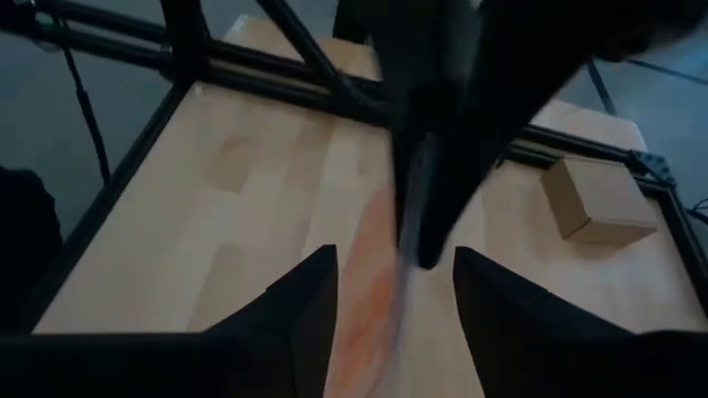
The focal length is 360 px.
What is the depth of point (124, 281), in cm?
33.5
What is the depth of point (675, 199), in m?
0.547
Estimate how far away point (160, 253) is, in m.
0.357
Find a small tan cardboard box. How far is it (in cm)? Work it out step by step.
Position in the image: (603, 213)
Edge pixels: (583, 158), (615, 244)
Apparent span = sqrt((615 - 583)^2 + (244 - 158)^2) = 92 px
Physical span ≈ 12.3 cm
Distance = focal length * physical span / apparent span = 360 * 12.3 / 92 = 48.1 cm
